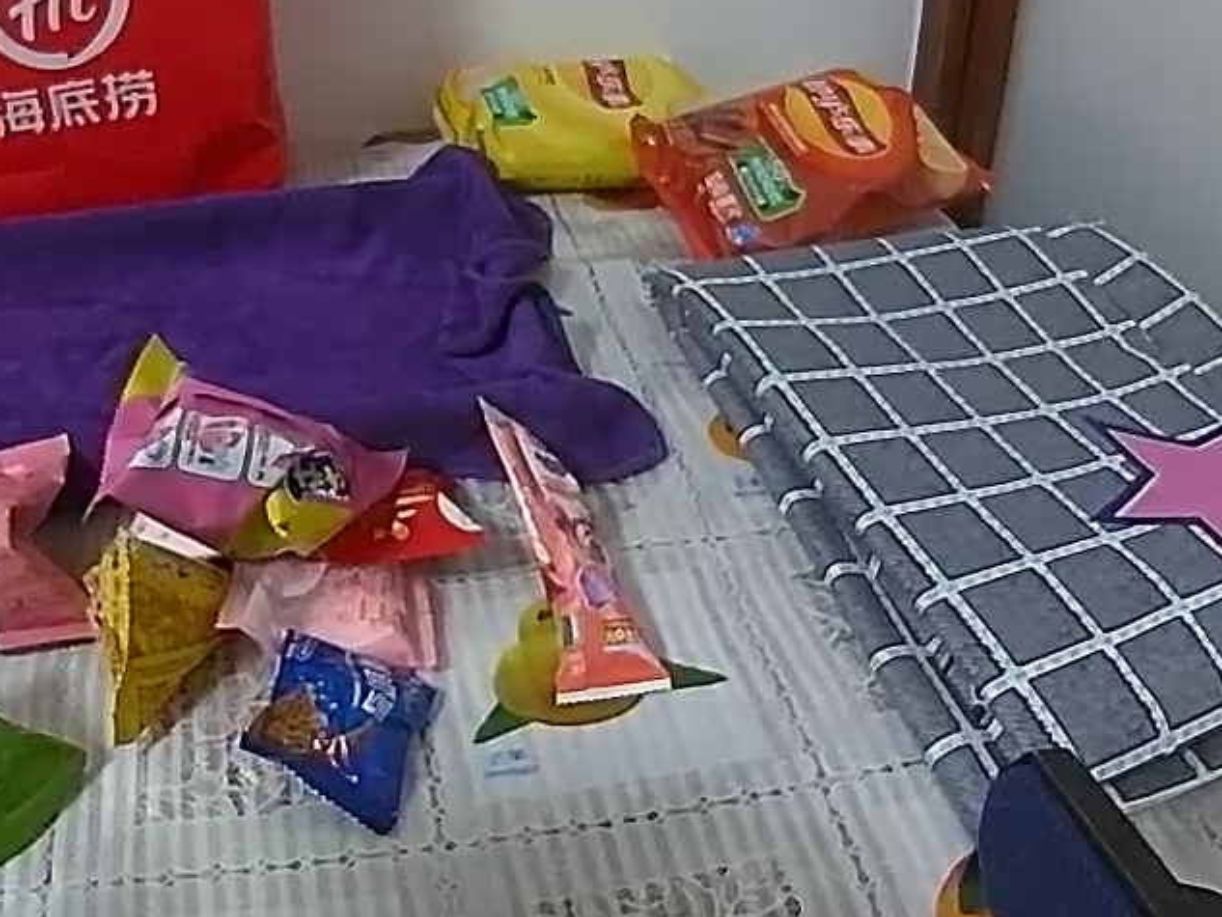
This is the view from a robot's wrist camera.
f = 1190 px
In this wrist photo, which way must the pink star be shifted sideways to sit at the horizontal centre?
left
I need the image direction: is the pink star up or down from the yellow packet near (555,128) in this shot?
down
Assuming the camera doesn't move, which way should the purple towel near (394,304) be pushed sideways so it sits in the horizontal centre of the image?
right
